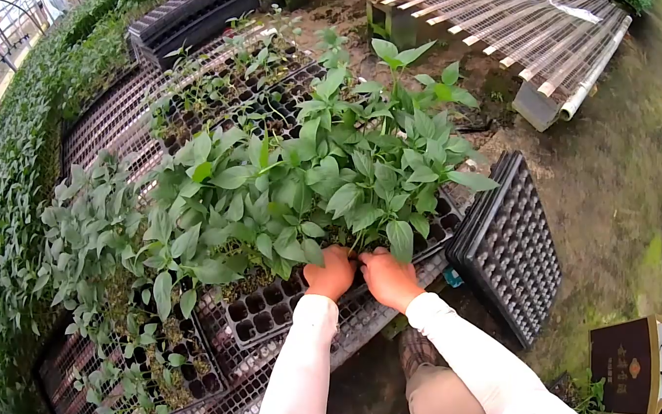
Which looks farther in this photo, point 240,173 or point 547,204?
point 547,204

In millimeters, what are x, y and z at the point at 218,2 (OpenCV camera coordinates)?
(-544, -916, 1068)

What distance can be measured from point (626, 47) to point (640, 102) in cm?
108.4

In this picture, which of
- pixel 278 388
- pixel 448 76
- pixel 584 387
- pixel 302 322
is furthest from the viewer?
pixel 584 387

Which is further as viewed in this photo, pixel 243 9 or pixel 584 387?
pixel 243 9

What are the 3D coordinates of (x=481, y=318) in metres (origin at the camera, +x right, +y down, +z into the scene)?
(0.424, 0.320, 0.740)

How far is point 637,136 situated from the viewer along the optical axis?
1033 millimetres

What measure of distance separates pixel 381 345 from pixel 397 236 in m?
0.53

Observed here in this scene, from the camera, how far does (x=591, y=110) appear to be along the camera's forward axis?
3.635 ft

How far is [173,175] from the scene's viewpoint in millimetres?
464

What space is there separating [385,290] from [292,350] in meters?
0.17

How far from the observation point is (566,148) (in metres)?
1.01

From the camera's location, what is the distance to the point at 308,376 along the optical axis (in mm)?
332

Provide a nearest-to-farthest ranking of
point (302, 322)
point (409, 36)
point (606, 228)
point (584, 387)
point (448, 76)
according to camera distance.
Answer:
point (302, 322), point (448, 76), point (584, 387), point (606, 228), point (409, 36)

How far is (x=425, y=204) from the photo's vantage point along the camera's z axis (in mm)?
447

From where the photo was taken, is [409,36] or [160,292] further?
[409,36]

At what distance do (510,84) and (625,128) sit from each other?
78.9 cm

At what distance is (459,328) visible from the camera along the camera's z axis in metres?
0.38

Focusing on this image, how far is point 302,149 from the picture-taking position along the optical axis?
1.469ft

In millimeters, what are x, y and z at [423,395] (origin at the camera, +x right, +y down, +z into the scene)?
(127, 277, 364)

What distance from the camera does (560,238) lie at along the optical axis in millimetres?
855

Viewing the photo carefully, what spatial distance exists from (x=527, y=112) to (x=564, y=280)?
73.4 centimetres

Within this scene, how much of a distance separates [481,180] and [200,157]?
43.5cm
